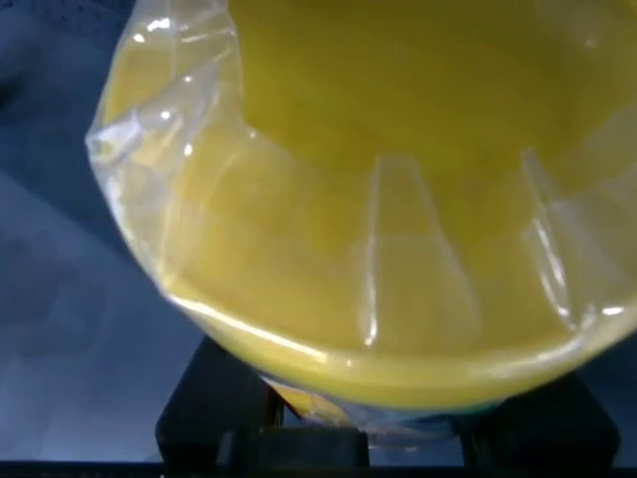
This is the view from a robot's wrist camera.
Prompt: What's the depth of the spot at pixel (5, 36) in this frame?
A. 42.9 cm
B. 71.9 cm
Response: A.

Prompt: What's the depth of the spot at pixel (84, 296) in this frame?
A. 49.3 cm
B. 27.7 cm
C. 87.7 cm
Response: B.

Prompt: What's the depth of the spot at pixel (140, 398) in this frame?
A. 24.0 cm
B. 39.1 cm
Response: A.

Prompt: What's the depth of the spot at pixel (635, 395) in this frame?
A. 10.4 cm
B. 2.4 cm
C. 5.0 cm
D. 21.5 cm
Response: D.

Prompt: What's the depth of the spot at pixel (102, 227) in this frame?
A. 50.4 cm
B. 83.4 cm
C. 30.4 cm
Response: C.

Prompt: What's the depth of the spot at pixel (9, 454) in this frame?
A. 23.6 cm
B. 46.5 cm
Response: A.

